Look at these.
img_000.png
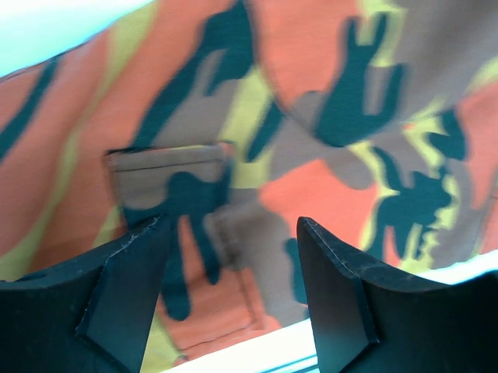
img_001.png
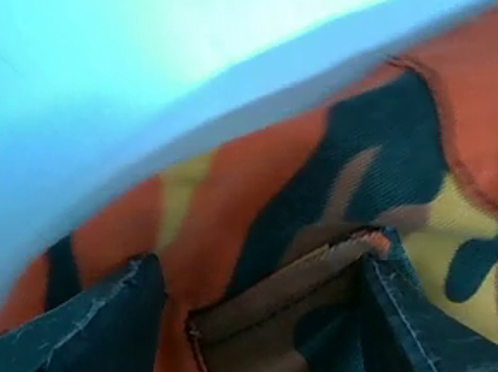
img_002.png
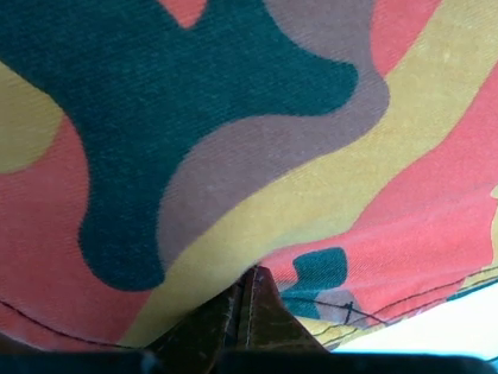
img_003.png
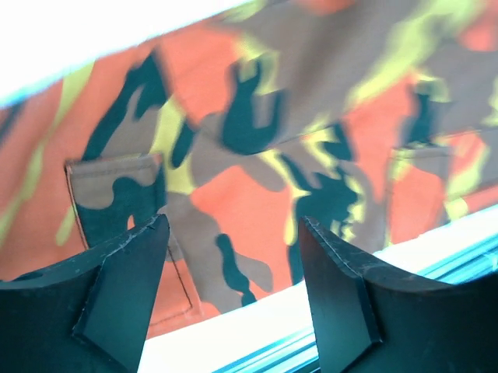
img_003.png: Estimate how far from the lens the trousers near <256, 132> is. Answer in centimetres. 21.9 centimeters
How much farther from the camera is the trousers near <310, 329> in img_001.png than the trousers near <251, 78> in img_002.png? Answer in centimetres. 5.1 centimeters
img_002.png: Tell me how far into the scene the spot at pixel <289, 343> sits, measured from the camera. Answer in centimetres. 8.3 centimeters
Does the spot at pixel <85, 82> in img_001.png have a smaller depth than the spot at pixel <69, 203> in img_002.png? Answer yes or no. No
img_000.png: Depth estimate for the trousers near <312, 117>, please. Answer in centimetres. 16.5 centimeters
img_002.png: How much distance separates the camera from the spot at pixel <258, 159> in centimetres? 11.0 centimeters
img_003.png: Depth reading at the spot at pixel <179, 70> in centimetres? 19.0 centimeters
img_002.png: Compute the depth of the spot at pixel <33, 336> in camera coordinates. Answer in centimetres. 11.6 centimeters
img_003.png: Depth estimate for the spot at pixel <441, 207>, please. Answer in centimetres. 31.3 centimeters
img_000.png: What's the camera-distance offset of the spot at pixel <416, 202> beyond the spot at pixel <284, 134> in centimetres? 5.0 centimeters
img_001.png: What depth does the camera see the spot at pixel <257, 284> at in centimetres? 14.2 centimeters
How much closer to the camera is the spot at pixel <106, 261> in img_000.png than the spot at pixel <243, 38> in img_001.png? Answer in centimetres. 5.6 centimeters
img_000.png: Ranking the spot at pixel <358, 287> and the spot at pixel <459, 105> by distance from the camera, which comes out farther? The spot at pixel <459, 105>
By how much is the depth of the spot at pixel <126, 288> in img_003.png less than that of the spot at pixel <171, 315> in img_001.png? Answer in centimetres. 4.0 centimeters
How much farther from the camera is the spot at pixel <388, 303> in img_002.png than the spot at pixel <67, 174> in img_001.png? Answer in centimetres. 5.9 centimeters
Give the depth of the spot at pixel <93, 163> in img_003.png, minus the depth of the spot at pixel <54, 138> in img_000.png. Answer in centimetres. 5.0 centimeters
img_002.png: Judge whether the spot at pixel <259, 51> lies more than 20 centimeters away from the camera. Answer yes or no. No
